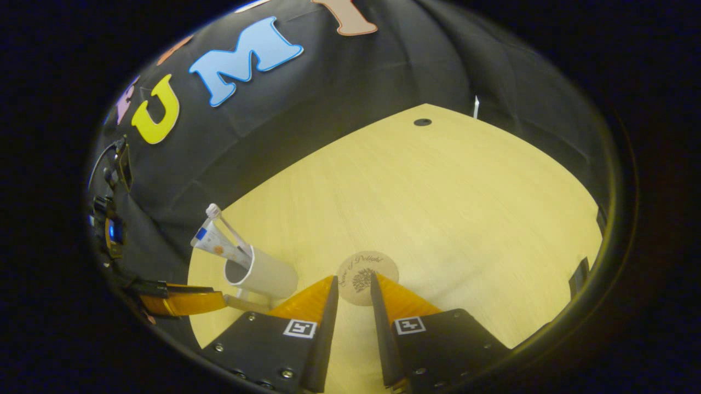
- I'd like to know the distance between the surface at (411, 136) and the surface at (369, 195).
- 24.4cm
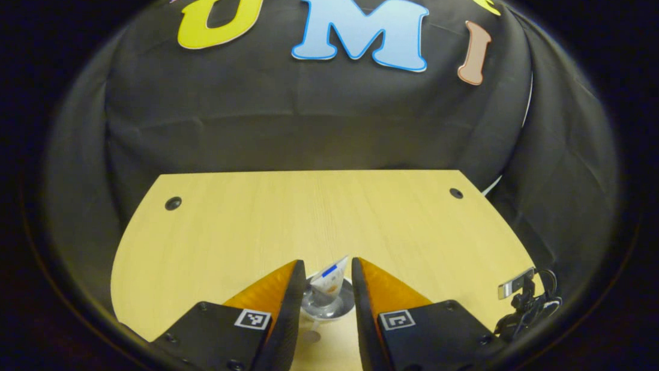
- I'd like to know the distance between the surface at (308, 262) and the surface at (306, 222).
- 11.3cm
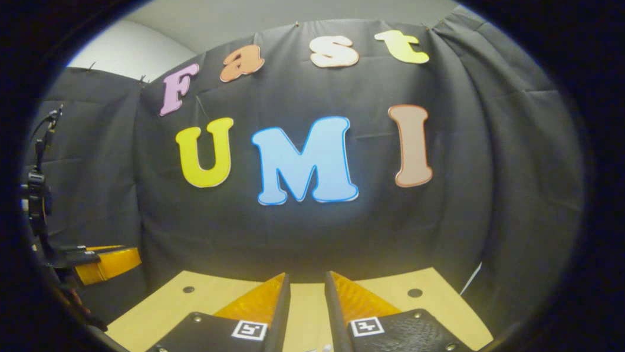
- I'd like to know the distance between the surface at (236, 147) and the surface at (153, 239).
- 65.2cm
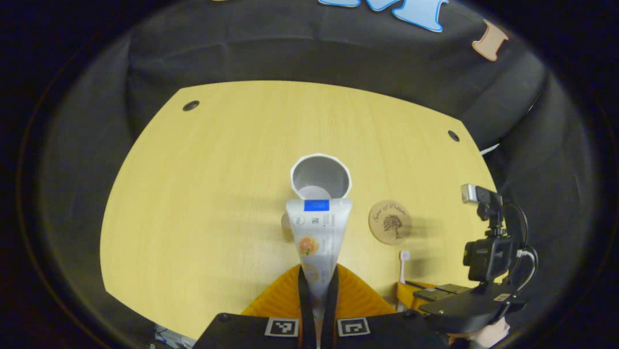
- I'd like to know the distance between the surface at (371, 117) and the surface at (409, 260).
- 43.9cm
